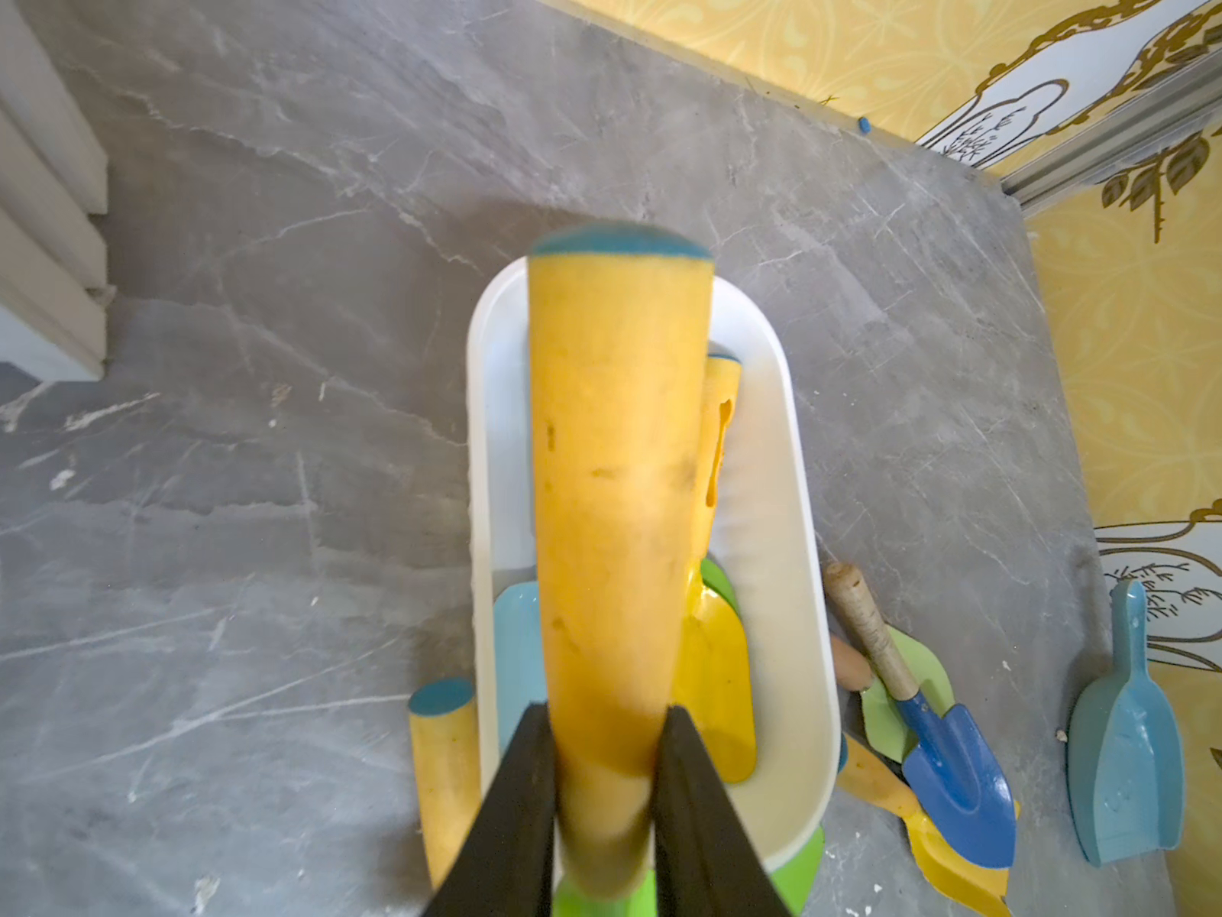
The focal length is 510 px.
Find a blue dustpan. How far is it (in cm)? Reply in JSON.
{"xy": [1124, 746], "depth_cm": 41.2}
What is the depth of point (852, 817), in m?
0.308
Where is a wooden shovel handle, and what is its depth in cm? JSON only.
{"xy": [845, 581], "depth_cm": 30.9}
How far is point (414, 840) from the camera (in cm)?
21.1
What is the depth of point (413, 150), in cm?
26.9
